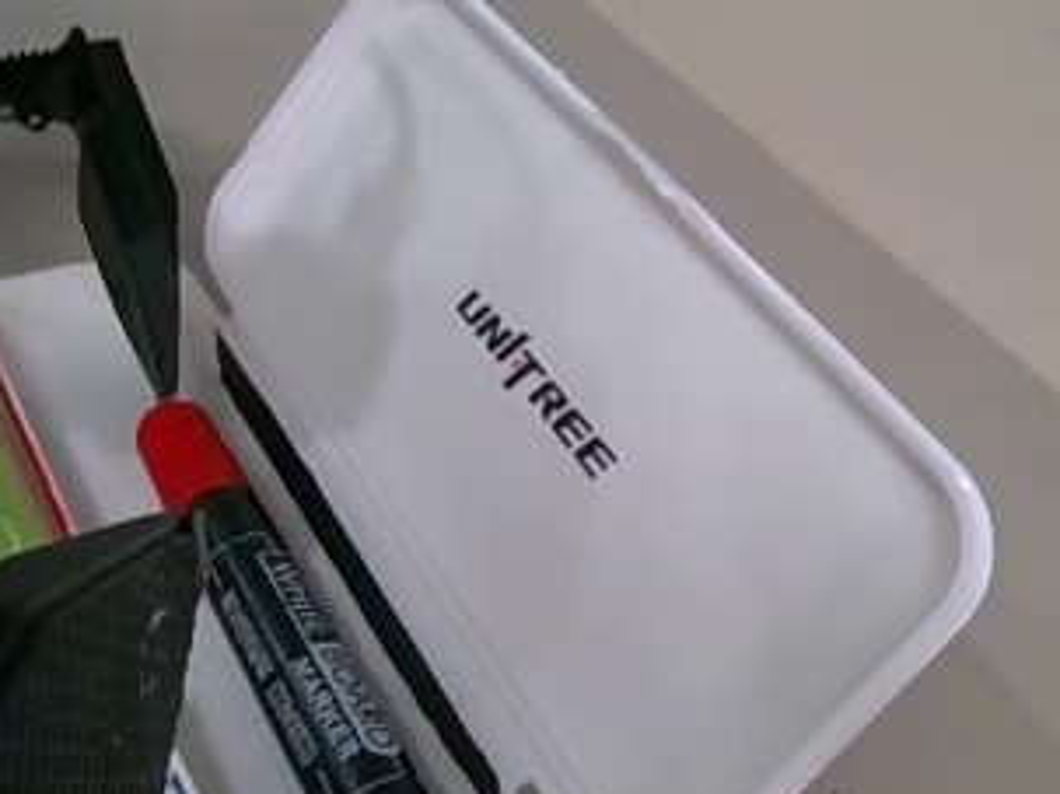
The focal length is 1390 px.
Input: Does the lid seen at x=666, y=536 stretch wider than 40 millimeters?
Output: yes
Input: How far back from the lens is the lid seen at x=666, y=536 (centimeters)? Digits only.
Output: 24.2
